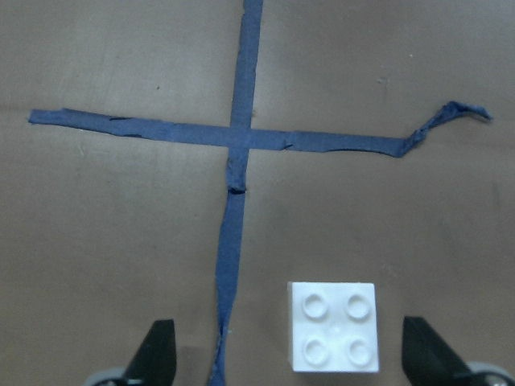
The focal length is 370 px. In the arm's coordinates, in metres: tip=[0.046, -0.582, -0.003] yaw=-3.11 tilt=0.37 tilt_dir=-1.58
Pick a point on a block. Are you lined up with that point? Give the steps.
Block: at (333, 325)
Where the gripper would land: (287, 330)
Gap right in the image ≈ 0.017 m
Gap up in the image ≈ 0.003 m
Image right, in the arm's axes = (cos(yaw), sin(yaw)) = (cos(-3.11), sin(-3.11)) = (-1.000, -0.032)
Image up, in the arm's axes = (-sin(yaw), cos(yaw)) = (0.032, -1.000)
Move = gap right · image right + gap up · image up = 0.017 · (-1.000, -0.032) + 0.003 · (0.032, -1.000) = (-0.017, -0.004) m
New position = tip + move = (0.046, -0.582) + (-0.017, -0.004) = (0.029, -0.586) m
Length of the move = √((-0.017)² + (-0.004)²) = 0.017 m
Lined up (within 0.02 m)? 0.017 < 0.02, so yes
